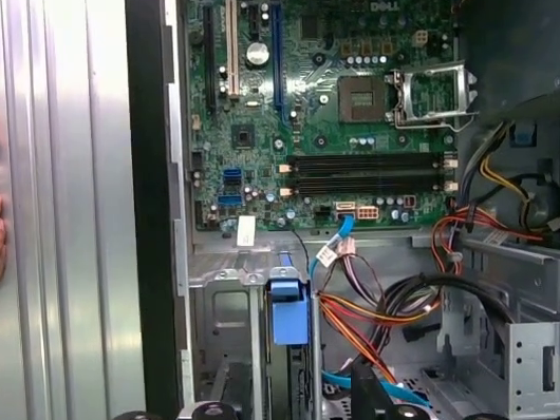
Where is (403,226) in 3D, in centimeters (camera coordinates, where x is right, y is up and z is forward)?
(11.7, -1.6, 39.9)

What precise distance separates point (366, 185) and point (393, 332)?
0.152 metres

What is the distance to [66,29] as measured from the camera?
0.395 meters

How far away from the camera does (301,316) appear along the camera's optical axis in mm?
252

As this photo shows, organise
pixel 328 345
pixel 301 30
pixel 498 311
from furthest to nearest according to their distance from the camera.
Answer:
pixel 328 345 → pixel 301 30 → pixel 498 311

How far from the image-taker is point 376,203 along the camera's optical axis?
1.277 feet

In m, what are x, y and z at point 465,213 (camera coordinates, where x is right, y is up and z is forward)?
(0.162, -0.003, 0.366)

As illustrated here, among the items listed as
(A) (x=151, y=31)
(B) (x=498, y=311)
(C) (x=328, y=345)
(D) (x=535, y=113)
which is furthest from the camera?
(C) (x=328, y=345)

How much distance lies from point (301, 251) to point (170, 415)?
196 mm

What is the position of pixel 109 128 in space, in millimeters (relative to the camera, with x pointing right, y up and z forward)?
(-164, 79, 400)

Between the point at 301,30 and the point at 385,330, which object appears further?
the point at 301,30

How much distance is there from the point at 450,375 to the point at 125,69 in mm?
435

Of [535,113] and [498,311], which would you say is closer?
[498,311]

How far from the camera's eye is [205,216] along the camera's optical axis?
1.273 feet

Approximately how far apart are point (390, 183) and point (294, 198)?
90 mm

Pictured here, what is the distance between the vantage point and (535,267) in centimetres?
27.8

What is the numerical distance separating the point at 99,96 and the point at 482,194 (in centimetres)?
38.0

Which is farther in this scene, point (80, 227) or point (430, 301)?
point (80, 227)

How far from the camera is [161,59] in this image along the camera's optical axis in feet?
0.748

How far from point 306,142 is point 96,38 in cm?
22.4

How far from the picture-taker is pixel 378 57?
38.5cm

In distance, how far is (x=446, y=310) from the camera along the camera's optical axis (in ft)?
1.162

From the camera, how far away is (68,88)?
0.397m
